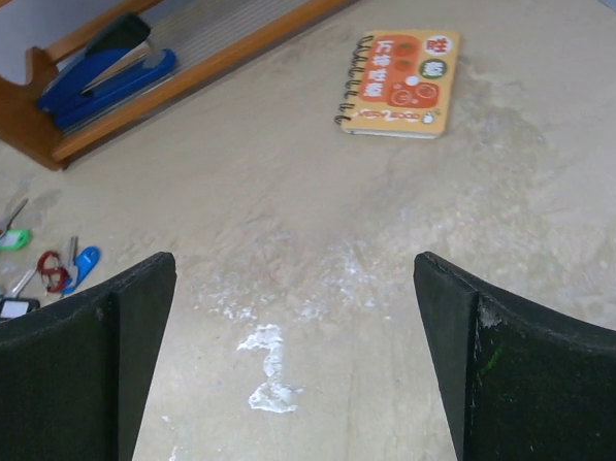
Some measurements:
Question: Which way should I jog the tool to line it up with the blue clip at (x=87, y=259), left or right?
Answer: Left.

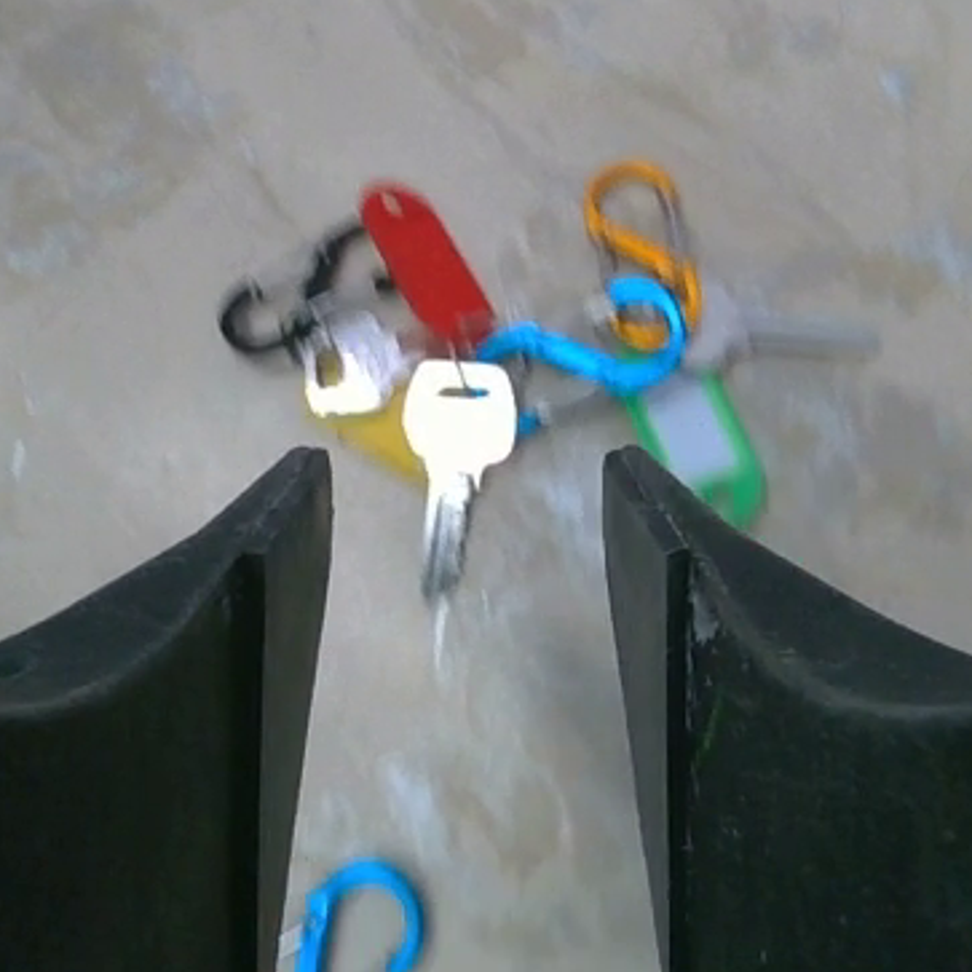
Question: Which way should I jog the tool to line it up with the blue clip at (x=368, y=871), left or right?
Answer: Left.

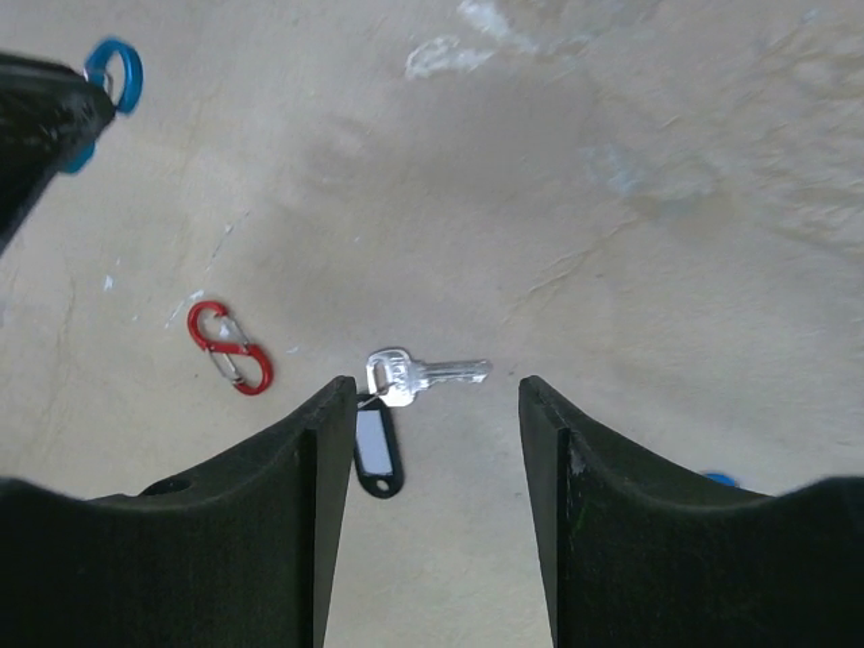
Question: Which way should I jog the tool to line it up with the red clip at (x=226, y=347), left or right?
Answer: Left.

